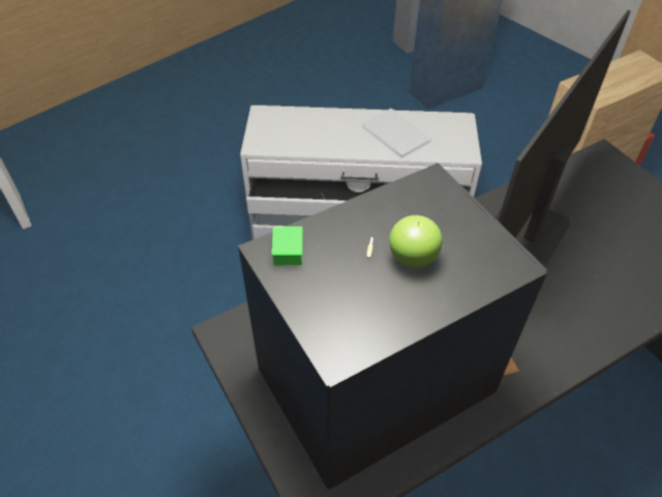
nearest pick (the block near (288, 246), the spot at pixel (606, 373))	the block near (288, 246)
depth to the monitor near (552, 157)	1.40 meters
depth reading for the spot at pixel (164, 466)	2.14 meters
front-most of the spot at pixel (101, 486), the spot at pixel (46, 308)	the spot at pixel (101, 486)
the spot at pixel (339, 463) z distance from camera	1.13 meters
estimated depth of the spot at pixel (473, 369)	1.16 meters
